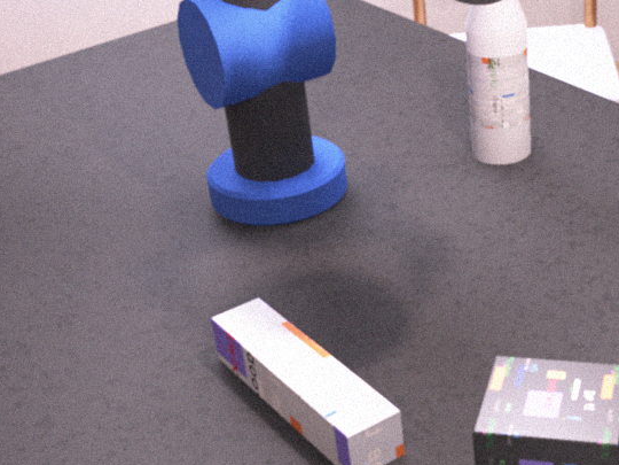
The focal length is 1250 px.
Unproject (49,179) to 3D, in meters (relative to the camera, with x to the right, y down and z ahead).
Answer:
(-0.279, -0.056, 1.360)

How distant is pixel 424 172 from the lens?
4.163 feet

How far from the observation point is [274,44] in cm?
113.9

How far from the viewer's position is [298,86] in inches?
46.78

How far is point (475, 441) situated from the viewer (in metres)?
0.601

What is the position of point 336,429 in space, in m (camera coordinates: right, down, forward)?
(0.019, 0.137, 0.864)

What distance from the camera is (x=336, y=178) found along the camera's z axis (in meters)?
1.220

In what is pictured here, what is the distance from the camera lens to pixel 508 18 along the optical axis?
3.923 ft

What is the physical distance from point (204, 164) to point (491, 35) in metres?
0.342

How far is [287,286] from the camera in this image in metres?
1.110

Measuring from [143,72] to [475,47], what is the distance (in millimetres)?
534

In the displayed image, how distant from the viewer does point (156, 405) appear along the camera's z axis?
38.57 inches

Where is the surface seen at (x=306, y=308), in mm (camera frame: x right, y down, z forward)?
(-2, 65, 1075)

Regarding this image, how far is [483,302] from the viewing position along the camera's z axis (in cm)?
104.9
